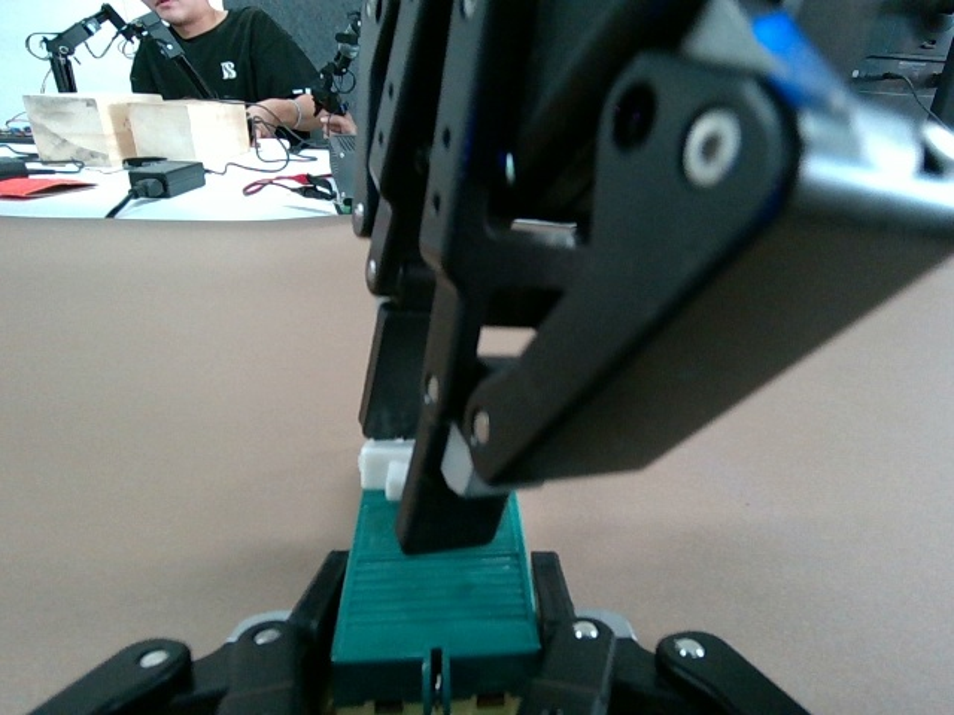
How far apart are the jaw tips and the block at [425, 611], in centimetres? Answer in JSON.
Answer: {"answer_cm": 4.4}
